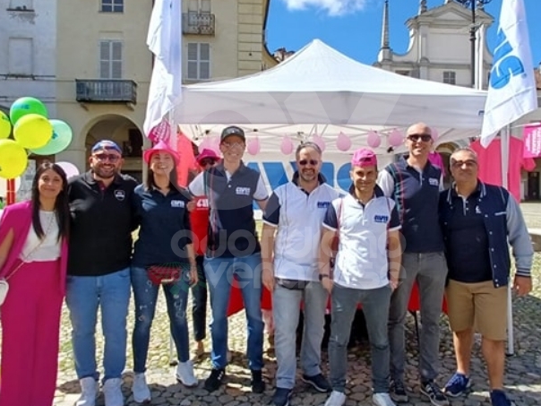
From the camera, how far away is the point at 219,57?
69.1ft

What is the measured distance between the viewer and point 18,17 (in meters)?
20.5

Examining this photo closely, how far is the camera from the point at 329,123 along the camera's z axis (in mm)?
5048

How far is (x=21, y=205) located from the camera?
9.55ft

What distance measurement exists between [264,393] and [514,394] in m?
1.92

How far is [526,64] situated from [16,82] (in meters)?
21.7

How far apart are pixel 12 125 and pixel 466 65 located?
3874cm

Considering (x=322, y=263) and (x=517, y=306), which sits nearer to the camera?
(x=322, y=263)

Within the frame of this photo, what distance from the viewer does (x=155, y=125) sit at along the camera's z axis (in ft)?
13.9

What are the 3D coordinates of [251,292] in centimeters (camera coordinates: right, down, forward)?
(-15, 68, 356)

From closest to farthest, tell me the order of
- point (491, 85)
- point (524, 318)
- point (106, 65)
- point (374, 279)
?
point (374, 279) < point (491, 85) < point (524, 318) < point (106, 65)

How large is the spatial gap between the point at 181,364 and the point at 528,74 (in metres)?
3.76

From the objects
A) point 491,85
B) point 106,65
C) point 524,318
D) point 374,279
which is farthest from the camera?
point 106,65

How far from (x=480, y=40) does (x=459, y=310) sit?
4459 millimetres

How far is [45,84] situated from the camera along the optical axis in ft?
67.4

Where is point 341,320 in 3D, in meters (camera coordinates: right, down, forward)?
(0.50, 0.81, 3.21)

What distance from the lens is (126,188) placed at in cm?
328

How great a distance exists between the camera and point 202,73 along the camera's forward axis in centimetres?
2120

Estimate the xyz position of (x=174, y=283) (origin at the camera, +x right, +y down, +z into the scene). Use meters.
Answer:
(-0.71, 0.59, 3.41)

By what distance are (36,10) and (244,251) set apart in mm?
21639

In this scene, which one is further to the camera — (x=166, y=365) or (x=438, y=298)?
(x=166, y=365)

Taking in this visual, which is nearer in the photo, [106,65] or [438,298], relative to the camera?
[438,298]

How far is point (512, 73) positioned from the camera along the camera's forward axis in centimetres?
394
